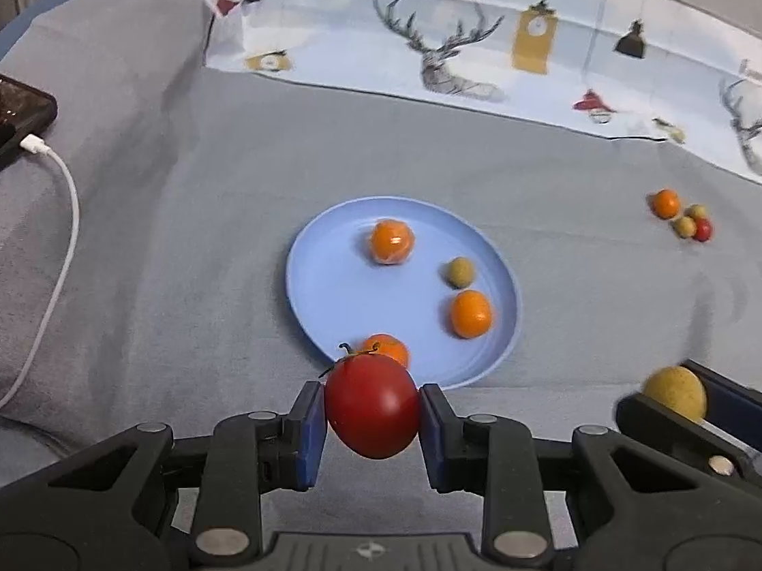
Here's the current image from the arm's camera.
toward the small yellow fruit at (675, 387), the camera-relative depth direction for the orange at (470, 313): closer
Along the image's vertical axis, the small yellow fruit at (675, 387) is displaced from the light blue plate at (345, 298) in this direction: down.
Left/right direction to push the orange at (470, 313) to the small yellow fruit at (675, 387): right.
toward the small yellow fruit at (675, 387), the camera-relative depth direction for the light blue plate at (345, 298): closer
